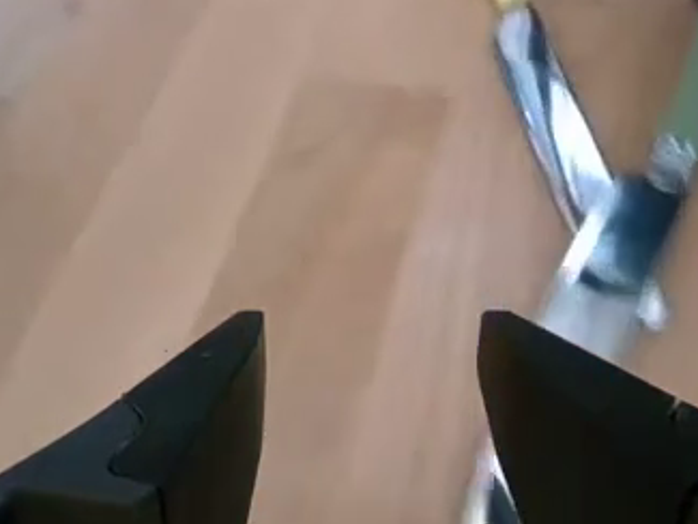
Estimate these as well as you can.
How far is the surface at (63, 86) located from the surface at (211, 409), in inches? 8
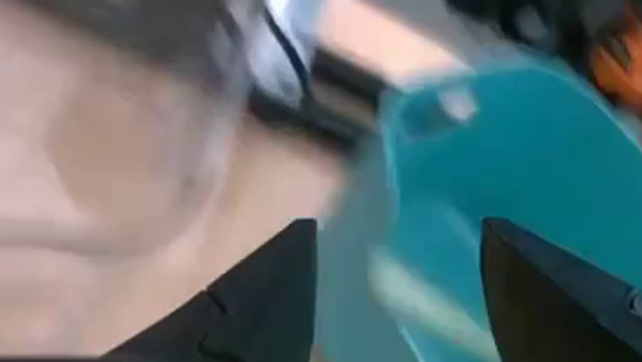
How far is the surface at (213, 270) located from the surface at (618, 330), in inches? 9
